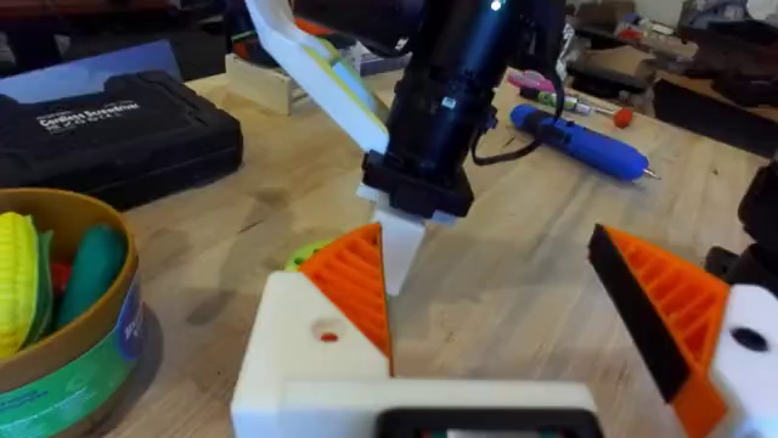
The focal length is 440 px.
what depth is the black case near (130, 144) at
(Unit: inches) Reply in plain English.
In camera coordinates, the black case near (130, 144) has a depth of 15.5 in.

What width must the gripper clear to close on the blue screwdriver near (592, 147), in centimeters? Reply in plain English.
In reality, the blue screwdriver near (592, 147) is 4.1 cm wide.

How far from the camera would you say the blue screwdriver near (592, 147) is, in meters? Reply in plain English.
The camera is separated from the blue screwdriver near (592, 147) by 0.612 m.

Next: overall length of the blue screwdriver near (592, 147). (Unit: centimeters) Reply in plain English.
Measured end to end, the blue screwdriver near (592, 147) is approximately 22.2 cm.

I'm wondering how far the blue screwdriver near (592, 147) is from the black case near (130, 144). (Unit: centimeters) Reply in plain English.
The blue screwdriver near (592, 147) lies at a distance from the black case near (130, 144) of about 55.8 cm.

